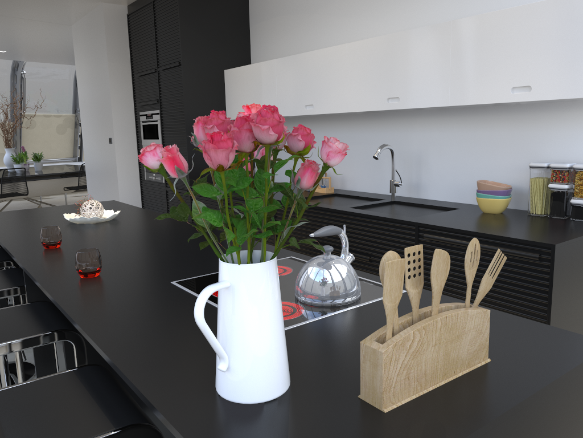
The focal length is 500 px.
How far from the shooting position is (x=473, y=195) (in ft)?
11.6

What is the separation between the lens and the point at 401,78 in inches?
136

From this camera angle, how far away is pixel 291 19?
4863mm

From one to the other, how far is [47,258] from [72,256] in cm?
10

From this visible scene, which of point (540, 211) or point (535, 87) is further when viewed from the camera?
point (540, 211)

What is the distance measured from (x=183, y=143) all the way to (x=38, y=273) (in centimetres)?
337

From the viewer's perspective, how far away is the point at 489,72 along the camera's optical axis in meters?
2.95

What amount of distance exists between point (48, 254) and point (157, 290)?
881mm

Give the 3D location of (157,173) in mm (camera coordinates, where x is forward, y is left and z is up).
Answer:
(5896, 1559, 529)

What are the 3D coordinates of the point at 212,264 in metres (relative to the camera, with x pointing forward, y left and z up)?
(2.11, 0.33, -0.19)

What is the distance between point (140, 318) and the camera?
1510 mm

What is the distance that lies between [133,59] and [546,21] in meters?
4.75

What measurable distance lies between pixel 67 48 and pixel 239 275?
9.23m

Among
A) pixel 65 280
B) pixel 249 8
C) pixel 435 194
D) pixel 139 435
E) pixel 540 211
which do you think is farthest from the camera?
pixel 249 8

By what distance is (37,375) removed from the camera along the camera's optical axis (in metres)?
2.24

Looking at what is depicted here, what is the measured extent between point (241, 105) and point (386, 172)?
1.80m

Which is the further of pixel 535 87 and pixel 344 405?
pixel 535 87

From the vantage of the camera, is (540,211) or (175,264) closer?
(175,264)

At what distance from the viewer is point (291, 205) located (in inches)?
40.3

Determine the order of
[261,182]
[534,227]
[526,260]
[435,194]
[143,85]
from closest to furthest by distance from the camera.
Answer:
[261,182] → [526,260] → [534,227] → [435,194] → [143,85]

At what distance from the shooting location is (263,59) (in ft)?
17.4

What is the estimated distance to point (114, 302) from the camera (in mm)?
1660

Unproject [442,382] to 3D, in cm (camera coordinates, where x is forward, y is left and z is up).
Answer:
(108, -32, -35)
